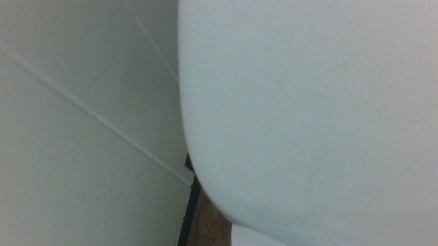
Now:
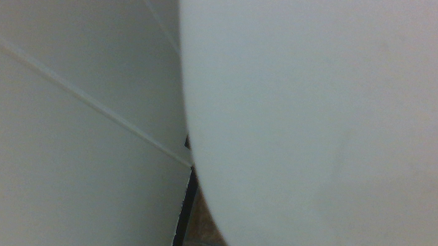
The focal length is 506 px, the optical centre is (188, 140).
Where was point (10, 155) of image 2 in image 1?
[40, 168]
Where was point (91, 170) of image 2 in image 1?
[103, 183]
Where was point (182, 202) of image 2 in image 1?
[182, 218]
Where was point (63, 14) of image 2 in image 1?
[82, 53]
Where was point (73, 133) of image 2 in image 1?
[89, 151]
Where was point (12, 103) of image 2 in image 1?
[43, 125]
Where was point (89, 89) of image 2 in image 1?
[102, 114]
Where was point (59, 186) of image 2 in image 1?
[76, 196]
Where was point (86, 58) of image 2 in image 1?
[100, 88]
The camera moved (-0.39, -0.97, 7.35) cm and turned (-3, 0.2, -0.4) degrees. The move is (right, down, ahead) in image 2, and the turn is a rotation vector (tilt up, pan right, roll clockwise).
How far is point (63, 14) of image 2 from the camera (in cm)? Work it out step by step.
Same point in image 1: (82, 53)
Lens distortion: small
Corrected for the turn = (82, 53) rotated by (3, -0.2, 0.4) degrees = (80, 25)
Parallax in x = 80 - 63 = 17 px
Pixels from centre = 80 - 188 = -108 px
Depth = (focal length * move right - pixels from centre * move ahead) / parallax = (506 * (-0.39) - (-108) * 7.35) / 17 = (-197.34 - (-793.8)) / 17 = 596.46 / 17 = 35.1 cm
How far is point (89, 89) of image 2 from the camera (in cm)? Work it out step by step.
Same point in image 1: (102, 114)
Lens distortion: small
Corrected for the turn = (102, 114) rotated by (3, -0.2, 0.4) degrees = (100, 87)
Parallax in x = 100 - 89 = 11 px
Pixels from centre = 100 - 188 = -88 px
Depth = (focal length * move right - pixels from centre * move ahead) / parallax = (506 * (-0.39) - (-88) * 7.35) / 11 = (-197.34 - (-646.8)) / 11 = 449.46 / 11 = 40.9 cm
